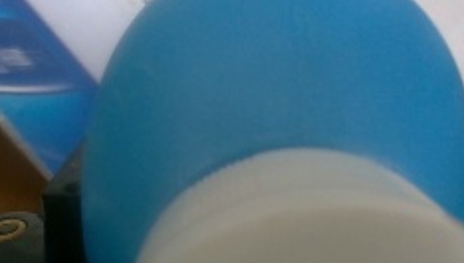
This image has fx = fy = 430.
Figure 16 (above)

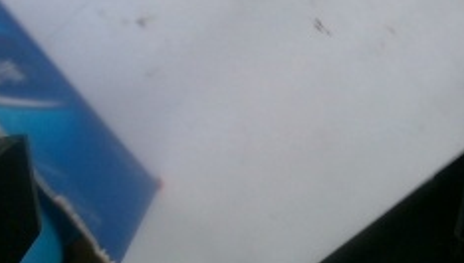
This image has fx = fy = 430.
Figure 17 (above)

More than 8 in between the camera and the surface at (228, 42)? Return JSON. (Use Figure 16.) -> {"result": false}
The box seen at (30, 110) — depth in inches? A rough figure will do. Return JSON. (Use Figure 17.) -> {"result_in": 9}
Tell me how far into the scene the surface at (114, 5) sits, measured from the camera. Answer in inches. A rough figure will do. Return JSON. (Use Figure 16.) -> {"result_in": 14}
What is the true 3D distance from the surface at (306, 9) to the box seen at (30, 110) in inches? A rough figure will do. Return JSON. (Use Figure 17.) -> {"result_in": 9}
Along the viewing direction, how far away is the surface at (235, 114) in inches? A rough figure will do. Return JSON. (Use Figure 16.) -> {"result_in": 3}
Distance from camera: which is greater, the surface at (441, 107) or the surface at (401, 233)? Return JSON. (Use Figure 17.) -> {"result": "surface at (401, 233)"}
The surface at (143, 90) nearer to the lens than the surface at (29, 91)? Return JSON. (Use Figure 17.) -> {"result": false}
